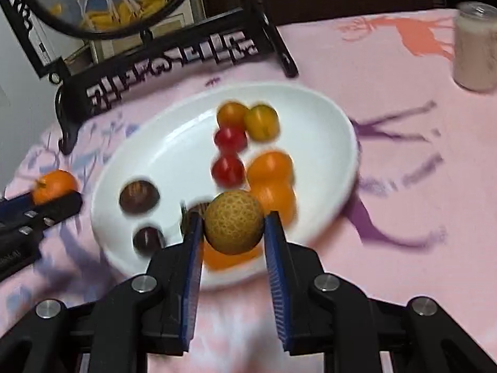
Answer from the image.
**Question:** If a lamp at the camera lit two equally pale objects, which would get more light, the small tan netted fruit @ (x=233, y=215) or the dark brown fruit @ (x=139, y=196)?
**Answer:** The small tan netted fruit

**Question:** To carry the small tan netted fruit @ (x=233, y=215) over to the dark brown fruit @ (x=139, y=196), should the arm head toward the right side of the frame?
**Answer:** No

**Question:** If the small tan netted fruit @ (x=233, y=215) were stacked directly on top of the dark brown fruit @ (x=139, y=196), which way would the small tan netted fruit @ (x=233, y=215) have to shift sideways in the image: left or right?
**Answer:** Left

